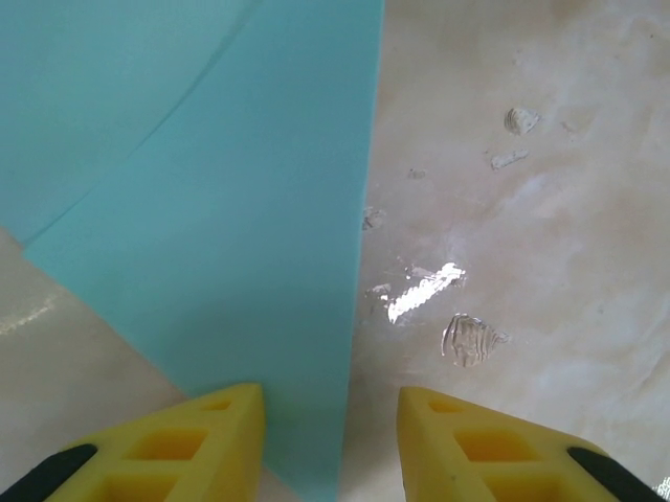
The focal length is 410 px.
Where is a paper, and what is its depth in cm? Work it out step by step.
Pixel: (213, 248)
Edges: (54, 224), (358, 252)
Size in the image = √((358 − 54)² + (252 − 224)²) = 305 px
Actual size ≈ 6.4 cm
Distance from the camera = focal length × actual size ÷ size in the image = 410 × 6.4 ÷ 305 = 8.6 cm
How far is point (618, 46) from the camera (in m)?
0.107
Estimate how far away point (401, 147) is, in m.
0.097
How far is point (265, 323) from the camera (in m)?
0.093
